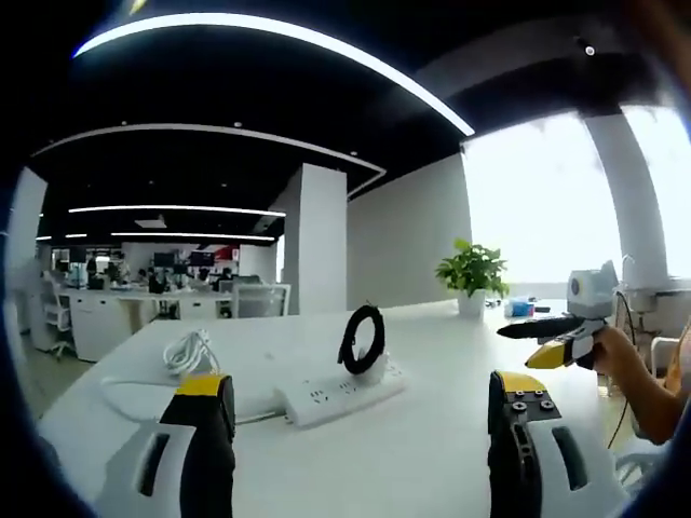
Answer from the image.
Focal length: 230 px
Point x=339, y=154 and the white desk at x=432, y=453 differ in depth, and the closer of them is the white desk at x=432, y=453.
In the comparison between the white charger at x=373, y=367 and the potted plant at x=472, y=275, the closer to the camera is the white charger.
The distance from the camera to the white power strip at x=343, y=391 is 27.7 cm.
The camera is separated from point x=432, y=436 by 19.5 cm.
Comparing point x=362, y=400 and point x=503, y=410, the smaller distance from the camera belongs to point x=503, y=410.
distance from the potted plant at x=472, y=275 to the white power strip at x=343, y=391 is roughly 86.1 cm
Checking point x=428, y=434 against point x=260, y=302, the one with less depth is point x=428, y=434.
